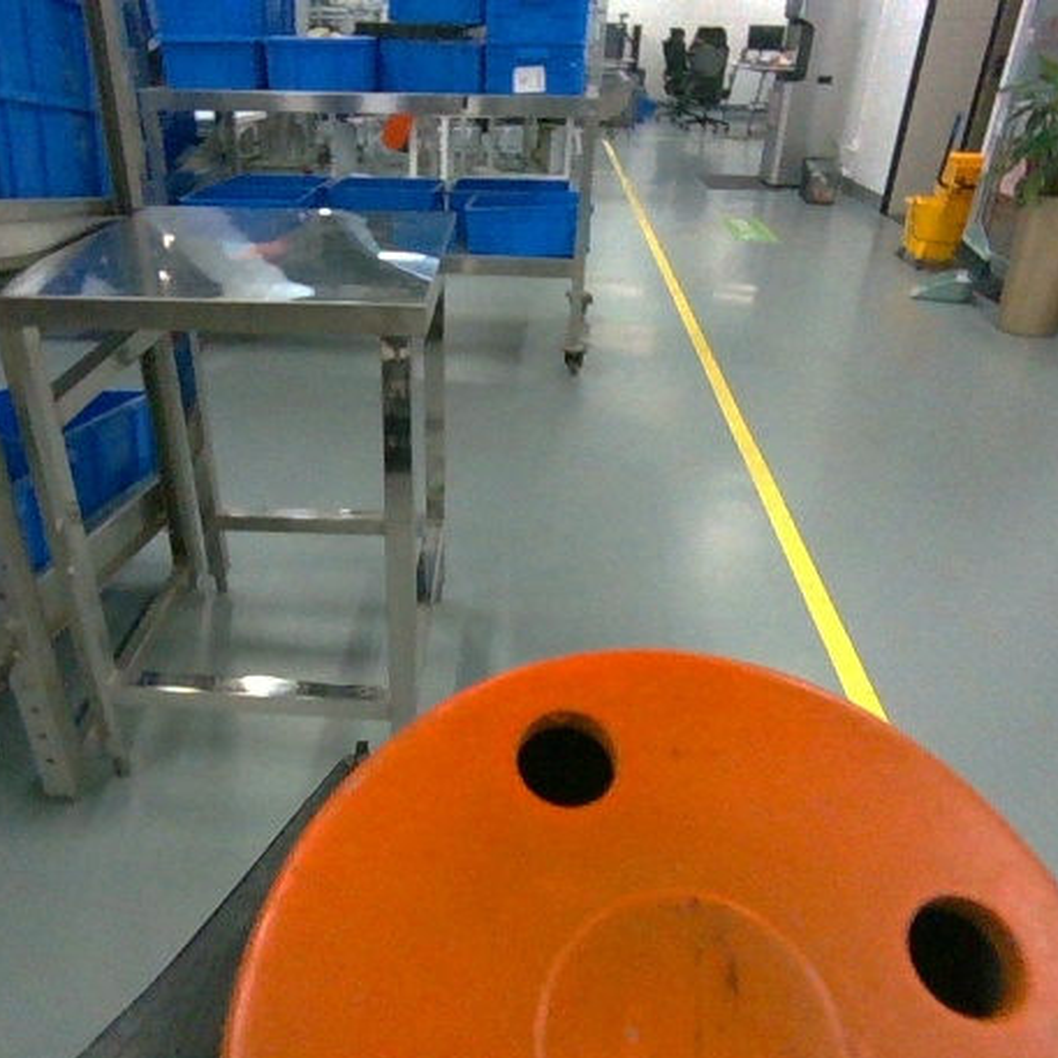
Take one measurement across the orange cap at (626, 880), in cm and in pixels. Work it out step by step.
True span ≈ 6.1 cm
Edge pixels: (278, 880), (1054, 880)
Span in pixels = 1054 - 278 = 776 px
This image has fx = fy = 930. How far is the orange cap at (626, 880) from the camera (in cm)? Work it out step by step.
Depth = focal length · true span / span in pixels = 930 · 6.1 / 776 = 7.3 cm
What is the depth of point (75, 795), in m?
1.483
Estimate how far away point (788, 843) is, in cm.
7.4
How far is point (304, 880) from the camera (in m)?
0.073
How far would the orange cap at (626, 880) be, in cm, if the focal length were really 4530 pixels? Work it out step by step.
Depth = focal length · true span / span in pixels = 4530 · 6.1 / 776 = 35.6 cm
